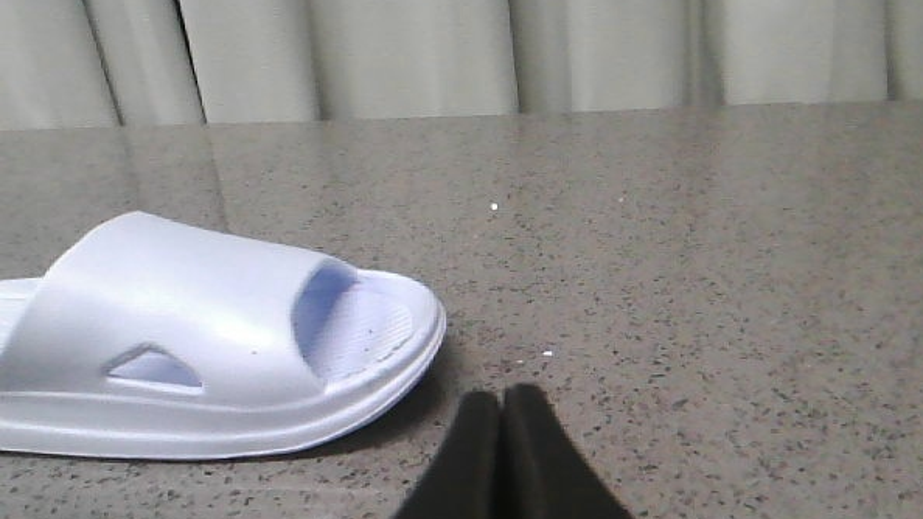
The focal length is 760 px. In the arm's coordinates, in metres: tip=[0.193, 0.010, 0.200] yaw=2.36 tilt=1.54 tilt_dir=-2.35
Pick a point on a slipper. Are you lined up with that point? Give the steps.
Slipper: pixel (171, 341)
Where the gripper would land if lowered straight down: below the picture
Error right in the picture ~ -0.106 m
Error up in the picture ~ 0.115 m
Picture right, in the arm's axes = (cos(yaw), sin(yaw)) = (cos(2.36), sin(2.36)) = (-0.710, 0.704)
Picture up, in the arm's axes = (-sin(yaw), cos(yaw)) = (-0.704, -0.710)
Move = error right * picture right + error up * picture up = -0.106 * (-0.710, 0.704) + 0.115 * (-0.704, -0.710) = (-0.006, -0.156) m
Target = tip + move = (0.193, 0.010) + (-0.006, -0.156) = (0.187, -0.146) m
Distance to move = sqrt((-0.006)**2 + (-0.156)**2) = 0.156 m
Lined up (within 0.02 m)? 0.156 >= 0.02, so no
